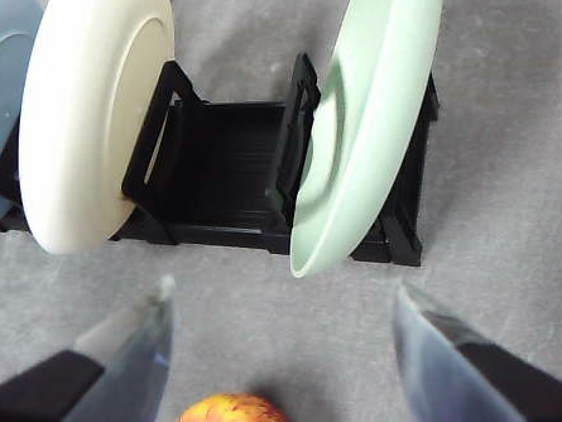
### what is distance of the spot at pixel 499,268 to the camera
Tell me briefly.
The depth is 0.330 metres.

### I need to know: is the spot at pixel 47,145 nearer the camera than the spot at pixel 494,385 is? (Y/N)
N

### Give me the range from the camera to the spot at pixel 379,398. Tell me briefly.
About 0.325 metres from the camera.

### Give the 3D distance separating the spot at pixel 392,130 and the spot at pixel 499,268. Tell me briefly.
Somewhere around 0.151 metres.

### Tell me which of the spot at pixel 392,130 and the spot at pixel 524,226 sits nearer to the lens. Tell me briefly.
The spot at pixel 392,130 is closest.

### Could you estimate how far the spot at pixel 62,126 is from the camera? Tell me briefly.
Around 0.276 metres.

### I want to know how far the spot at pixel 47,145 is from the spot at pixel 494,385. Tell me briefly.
About 0.244 metres.

